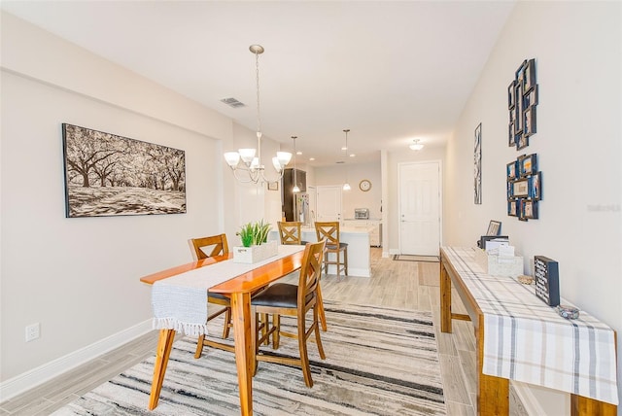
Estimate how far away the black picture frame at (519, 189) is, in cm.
173.8
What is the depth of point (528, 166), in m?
1.621
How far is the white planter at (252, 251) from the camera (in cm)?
214.8
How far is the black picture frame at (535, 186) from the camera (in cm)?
151.9
